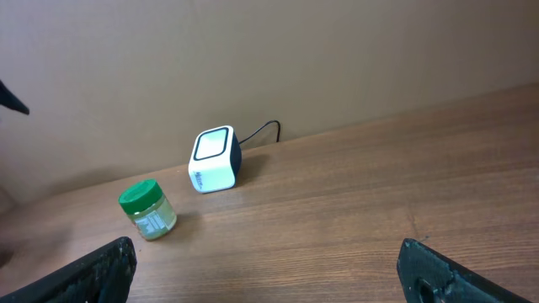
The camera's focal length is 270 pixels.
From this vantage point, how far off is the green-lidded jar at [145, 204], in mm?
428
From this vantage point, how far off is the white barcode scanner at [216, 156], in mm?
521
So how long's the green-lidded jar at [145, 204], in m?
0.096
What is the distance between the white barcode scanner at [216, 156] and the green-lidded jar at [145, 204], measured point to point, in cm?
15.2
